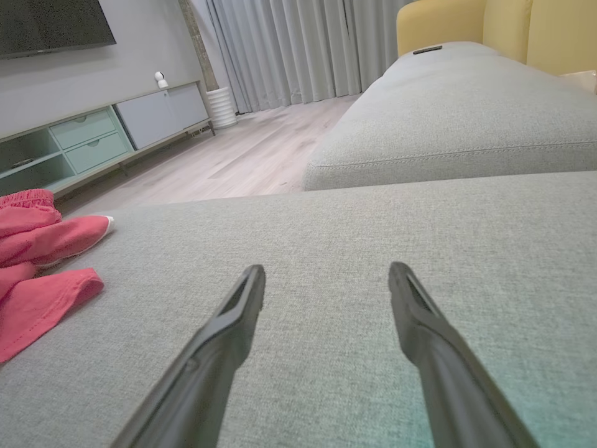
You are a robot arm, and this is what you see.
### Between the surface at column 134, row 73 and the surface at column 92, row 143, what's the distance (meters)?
1.03m

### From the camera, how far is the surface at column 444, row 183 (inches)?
11in

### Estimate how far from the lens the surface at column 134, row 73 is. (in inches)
108in

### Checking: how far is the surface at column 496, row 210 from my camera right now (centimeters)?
21cm

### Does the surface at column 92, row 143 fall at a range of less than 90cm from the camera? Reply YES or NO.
NO

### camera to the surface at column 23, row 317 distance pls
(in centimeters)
22cm

